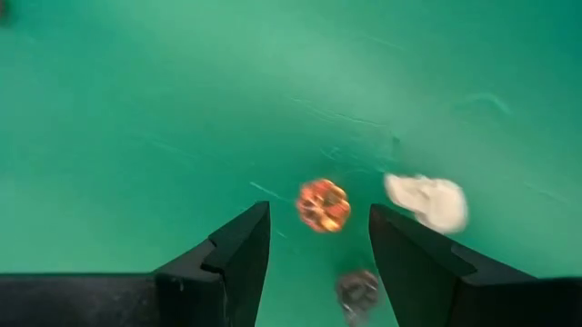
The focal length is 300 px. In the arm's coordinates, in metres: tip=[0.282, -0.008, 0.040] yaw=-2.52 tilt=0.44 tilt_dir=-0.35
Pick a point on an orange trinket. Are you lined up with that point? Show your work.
Orange trinket: pixel (322, 205)
Where the gripper would land: (333, 203)
Gap right in the image ≈ -0.006 m
Gap up in the image ≈ -0.001 m
Image right, in the arm's axes = (cos(yaw), sin(yaw)) = (cos(-2.52), sin(-2.52)) = (-0.813, -0.582)
Image up, in the arm's axes = (-sin(yaw), cos(yaw)) = (0.582, -0.813)
Move = gap right * image right + gap up * image up = -0.006 * (-0.813, -0.582) + (-0.001) * (0.582, -0.813) = (0.004, 0.004) m
Goal = tip + move = (0.282, -0.008) + (0.004, 0.004) = (0.286, -0.004) m
Distance to move = sqrt(0.004^2 + 0.004^2) = 0.006 m
Lined up (within 0.02 m)? 0.006 < 0.02, so yes
